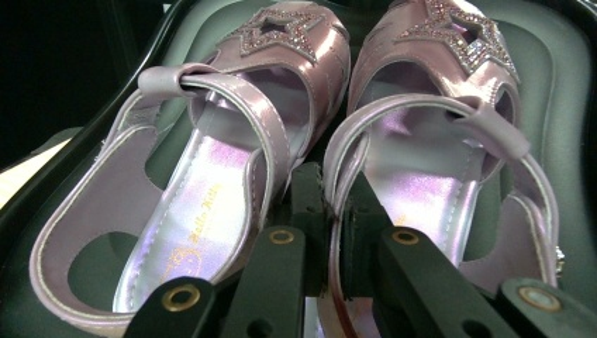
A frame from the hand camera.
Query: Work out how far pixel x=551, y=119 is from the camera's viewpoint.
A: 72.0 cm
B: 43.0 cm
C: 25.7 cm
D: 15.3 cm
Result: D
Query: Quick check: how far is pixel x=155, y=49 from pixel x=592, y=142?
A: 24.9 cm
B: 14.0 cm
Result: A
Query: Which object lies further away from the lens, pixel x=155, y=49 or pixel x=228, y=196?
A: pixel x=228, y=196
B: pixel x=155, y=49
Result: B
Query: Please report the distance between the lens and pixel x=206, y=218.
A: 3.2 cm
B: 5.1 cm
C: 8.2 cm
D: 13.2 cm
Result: D
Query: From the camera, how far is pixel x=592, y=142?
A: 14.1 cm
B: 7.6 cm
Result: A
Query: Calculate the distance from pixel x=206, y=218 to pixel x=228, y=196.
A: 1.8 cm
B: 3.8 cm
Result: A
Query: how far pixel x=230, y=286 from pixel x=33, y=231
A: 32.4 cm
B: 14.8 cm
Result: B
